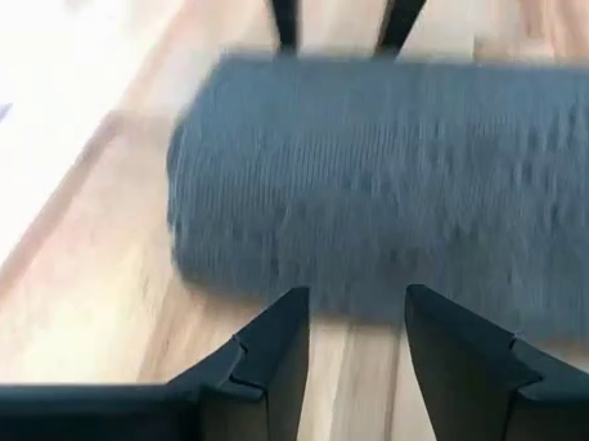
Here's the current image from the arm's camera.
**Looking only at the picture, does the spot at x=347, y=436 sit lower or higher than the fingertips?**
lower

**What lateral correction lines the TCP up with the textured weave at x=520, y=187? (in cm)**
right 4.7cm

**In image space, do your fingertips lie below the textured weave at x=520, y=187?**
yes

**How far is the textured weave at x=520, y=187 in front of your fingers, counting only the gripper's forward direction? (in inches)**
0.9in

